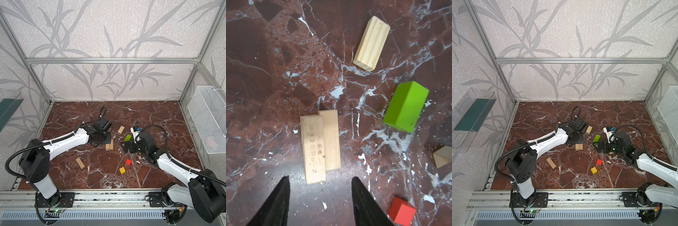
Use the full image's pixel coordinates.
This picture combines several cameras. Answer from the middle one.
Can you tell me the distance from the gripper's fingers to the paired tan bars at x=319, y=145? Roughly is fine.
Around 0.06 m, I'd say.

